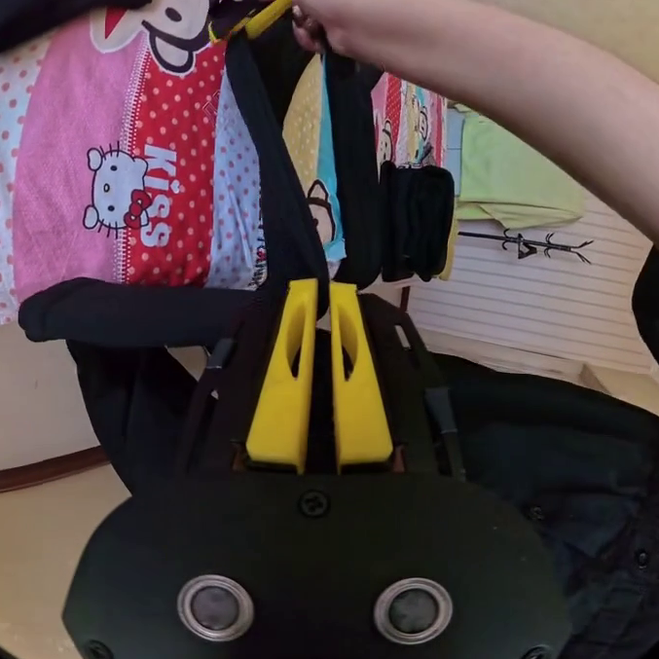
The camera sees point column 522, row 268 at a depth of 2045 millimetres.
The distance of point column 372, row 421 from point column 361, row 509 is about 25 millimetres.
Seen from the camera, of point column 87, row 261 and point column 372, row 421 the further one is point column 87, row 261.
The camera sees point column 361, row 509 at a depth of 51 millimetres.
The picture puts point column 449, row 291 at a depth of 2453 millimetres.
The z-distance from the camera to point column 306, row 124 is 381 millimetres.
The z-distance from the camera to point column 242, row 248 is 348 millimetres.
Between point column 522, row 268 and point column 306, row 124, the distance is 2419 millimetres.
